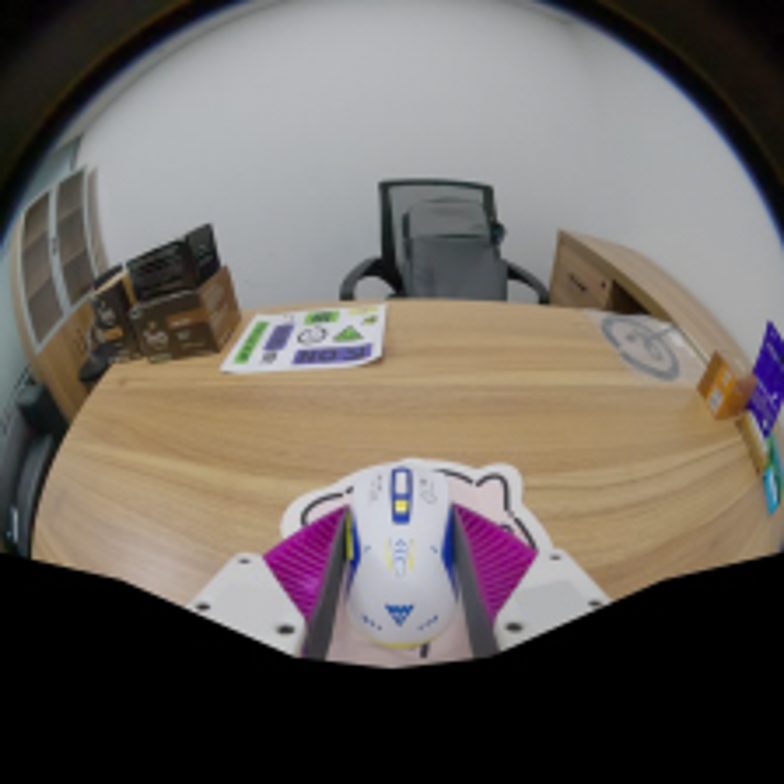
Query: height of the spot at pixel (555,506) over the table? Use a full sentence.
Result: Measured up from the table, the spot at pixel (555,506) is at 0.0 in.
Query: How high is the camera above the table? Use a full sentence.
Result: The lens's height over the table is 7.9 in.
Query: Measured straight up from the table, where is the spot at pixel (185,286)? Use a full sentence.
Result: Measured up from the table, the spot at pixel (185,286) is at 4.1 in.
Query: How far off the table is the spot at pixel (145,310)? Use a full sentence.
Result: The spot at pixel (145,310) is 3.6 in above the table.
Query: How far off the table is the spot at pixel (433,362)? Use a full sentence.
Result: Measured up from the table, the spot at pixel (433,362) is at 0.0 in.
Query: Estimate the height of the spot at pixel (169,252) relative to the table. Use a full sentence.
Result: Relative to the table, the height of the spot at pixel (169,252) is 6.1 in.
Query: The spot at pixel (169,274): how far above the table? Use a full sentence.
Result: Measured up from the table, the spot at pixel (169,274) is at 5.0 in.
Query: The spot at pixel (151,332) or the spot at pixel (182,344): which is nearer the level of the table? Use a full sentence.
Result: The one that's lower is the spot at pixel (182,344).
